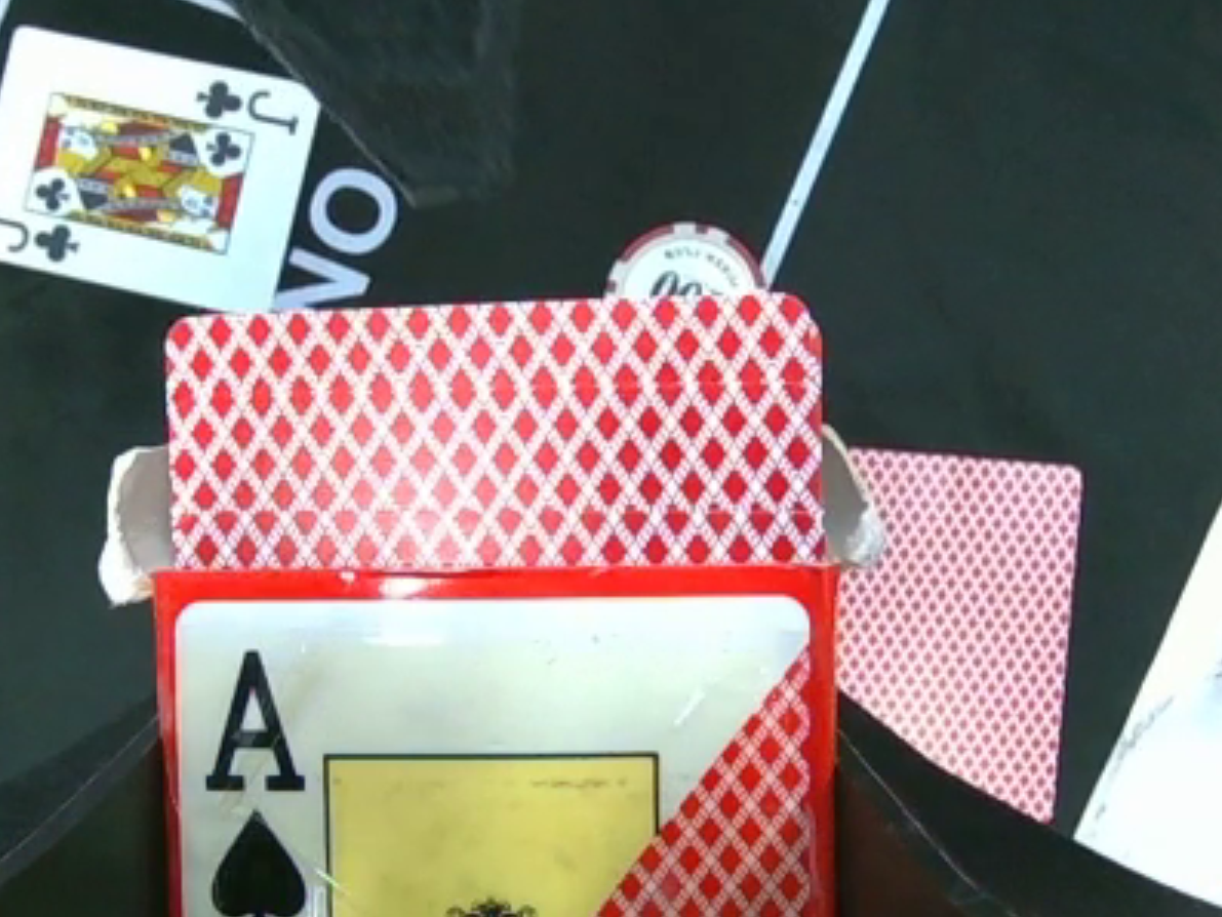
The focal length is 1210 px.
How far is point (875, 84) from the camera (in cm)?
29.8
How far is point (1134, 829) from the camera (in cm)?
29.1
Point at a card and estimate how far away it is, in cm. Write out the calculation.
Position in the image: (143, 173)
Endpoints: (115, 285), (169, 57)
Size in the image = sqrt((169 - 115)^2 + (285 - 57)^2) = 234 px
Physical size: about 6.2 cm
Distance = focal length * physical size / size in the image = 1210 * 6.2 / 234 = 32.1 cm
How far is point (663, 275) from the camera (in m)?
0.300
